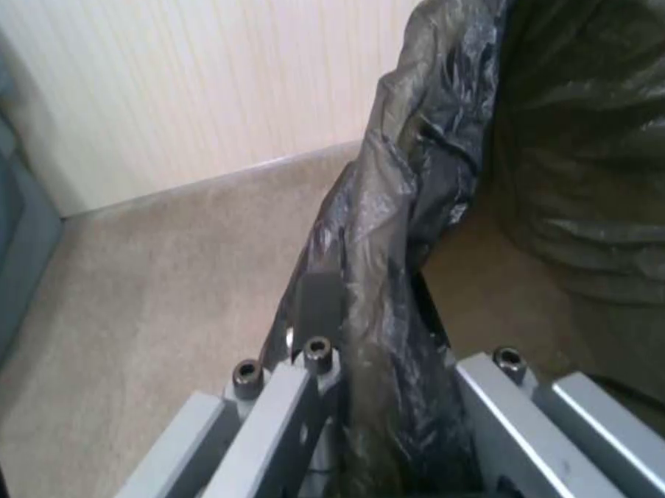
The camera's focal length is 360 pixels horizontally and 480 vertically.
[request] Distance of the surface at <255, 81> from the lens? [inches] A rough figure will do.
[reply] 30 inches
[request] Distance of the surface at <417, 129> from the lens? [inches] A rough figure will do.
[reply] 5 inches
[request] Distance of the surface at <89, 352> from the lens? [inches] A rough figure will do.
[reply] 26 inches
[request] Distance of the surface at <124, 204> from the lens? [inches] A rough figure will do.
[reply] 35 inches
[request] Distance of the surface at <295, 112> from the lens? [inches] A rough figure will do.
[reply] 32 inches
